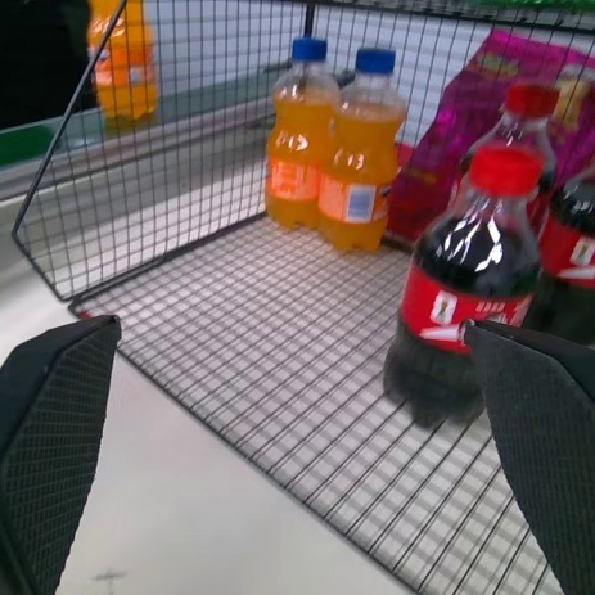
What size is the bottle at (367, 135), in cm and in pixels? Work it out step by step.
Real span ≈ 16.1 cm
Endpoints: (345, 249), (384, 48)
Span in the image = √((384 − 345)² + (249 − 48)²) = 205 px
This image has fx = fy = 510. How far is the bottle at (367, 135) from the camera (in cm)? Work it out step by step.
Distance from the camera = focal length × real span / span in the image = 510 × 16.1 / 205 = 40.1 cm
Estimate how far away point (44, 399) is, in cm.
6.8
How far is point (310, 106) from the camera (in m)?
0.428
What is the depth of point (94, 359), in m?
0.087
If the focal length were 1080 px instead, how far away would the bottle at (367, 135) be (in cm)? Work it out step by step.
Distance from the camera = focal length × real span / span in the image = 1080 × 16.1 / 205 = 84.8 cm
